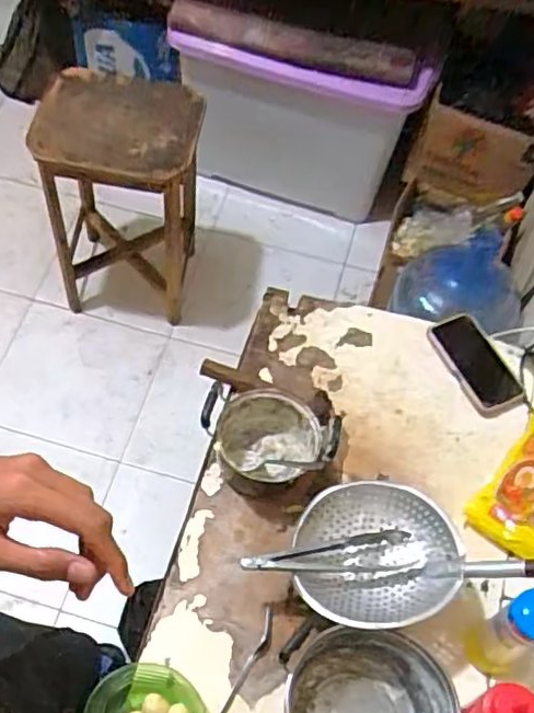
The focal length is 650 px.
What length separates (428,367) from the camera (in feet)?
3.436

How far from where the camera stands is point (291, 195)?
7.045ft

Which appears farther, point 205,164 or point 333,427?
point 205,164

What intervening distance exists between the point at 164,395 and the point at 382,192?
832 mm

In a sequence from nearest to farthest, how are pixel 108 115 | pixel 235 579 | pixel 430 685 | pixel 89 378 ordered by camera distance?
pixel 430 685 → pixel 235 579 → pixel 108 115 → pixel 89 378

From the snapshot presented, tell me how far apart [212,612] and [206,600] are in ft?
0.060

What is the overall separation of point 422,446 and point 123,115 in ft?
3.099

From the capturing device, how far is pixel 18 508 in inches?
13.30

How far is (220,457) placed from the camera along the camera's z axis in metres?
0.934

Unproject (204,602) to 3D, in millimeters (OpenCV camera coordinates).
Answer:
(-84, 327, 813)

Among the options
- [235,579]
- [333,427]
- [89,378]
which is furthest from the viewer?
[89,378]

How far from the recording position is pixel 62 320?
5.854 feet

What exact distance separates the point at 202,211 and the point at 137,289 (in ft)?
1.061

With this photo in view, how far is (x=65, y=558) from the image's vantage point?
0.344 m

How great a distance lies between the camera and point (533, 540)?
0.881 m

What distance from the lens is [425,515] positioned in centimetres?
83.0

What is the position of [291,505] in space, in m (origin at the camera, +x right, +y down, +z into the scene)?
(0.032, 0.208, 0.882)

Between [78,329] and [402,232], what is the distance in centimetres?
87.0

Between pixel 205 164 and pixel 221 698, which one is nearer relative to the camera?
pixel 221 698

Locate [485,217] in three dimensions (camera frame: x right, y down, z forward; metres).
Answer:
(0.530, -0.312, 1.839)

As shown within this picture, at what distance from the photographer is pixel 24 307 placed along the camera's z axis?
177.9 cm

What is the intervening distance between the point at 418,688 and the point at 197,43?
156.6 centimetres
